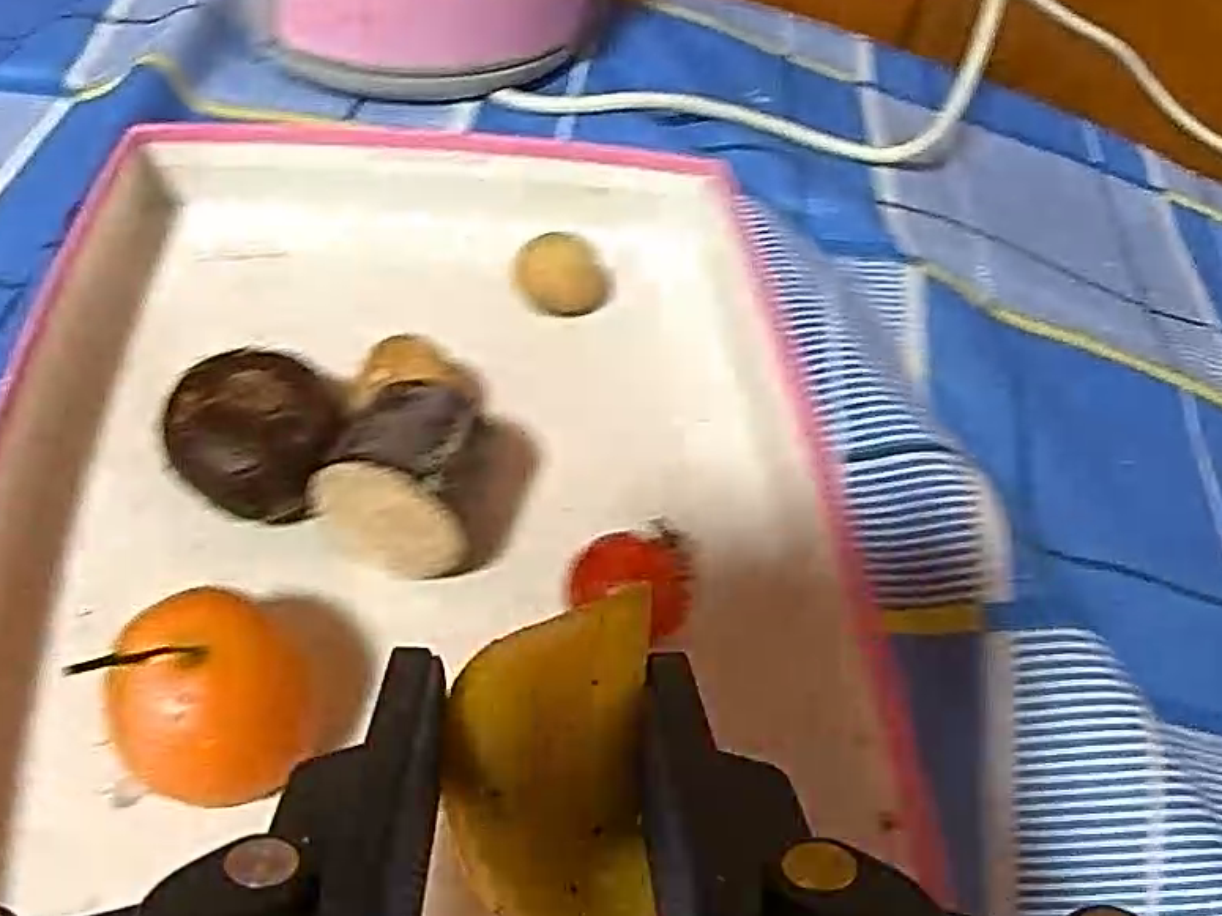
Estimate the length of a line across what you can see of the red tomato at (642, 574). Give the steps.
Physical span ≈ 2.5 cm
Opposite edges: (584, 550), (692, 595)
Span in the image = √((692 − 584)² + (595 − 550)²) = 117 px
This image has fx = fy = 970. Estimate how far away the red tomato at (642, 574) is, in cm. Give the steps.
Depth = focal length × physical span / span in the image = 970 × 2.5 / 117 = 20.7 cm
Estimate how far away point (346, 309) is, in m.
0.266
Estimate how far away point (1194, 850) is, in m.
0.164
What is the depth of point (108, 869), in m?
0.156
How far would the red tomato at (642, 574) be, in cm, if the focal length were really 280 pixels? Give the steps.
Depth = focal length × physical span / span in the image = 280 × 2.5 / 117 = 6.0 cm
